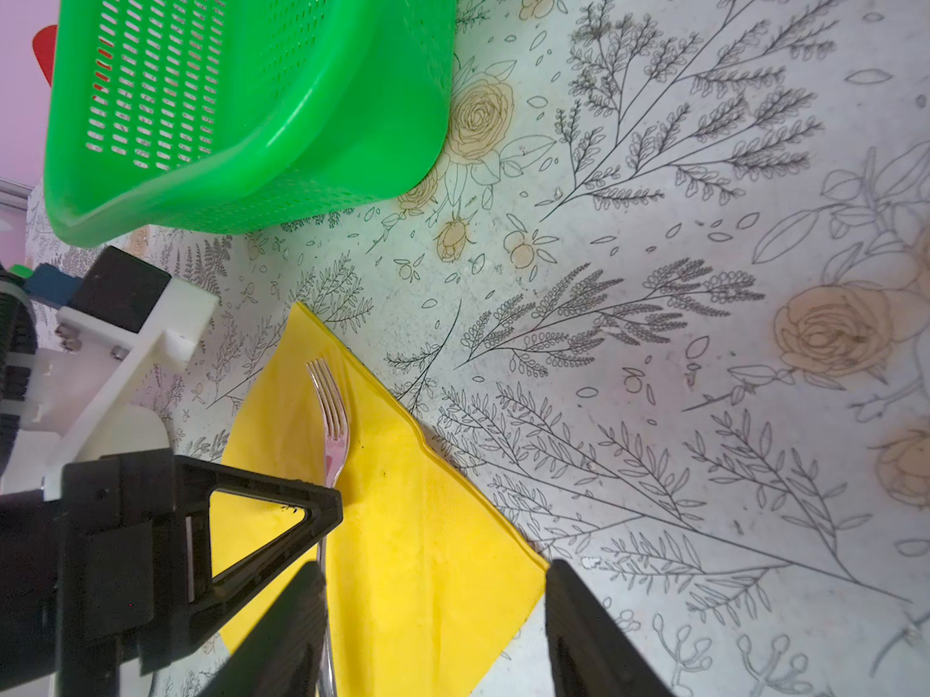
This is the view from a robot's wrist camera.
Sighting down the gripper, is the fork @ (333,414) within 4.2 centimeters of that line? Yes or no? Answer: no
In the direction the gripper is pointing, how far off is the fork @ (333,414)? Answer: Around 0.126 meters forward.
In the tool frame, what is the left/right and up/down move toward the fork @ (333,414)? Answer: It's 0.053 meters left and 0.042 meters down.
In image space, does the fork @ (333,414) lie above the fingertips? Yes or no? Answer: Yes.
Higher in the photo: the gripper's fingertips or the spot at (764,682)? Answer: In the photo, the gripper's fingertips appear higher than the spot at (764,682).
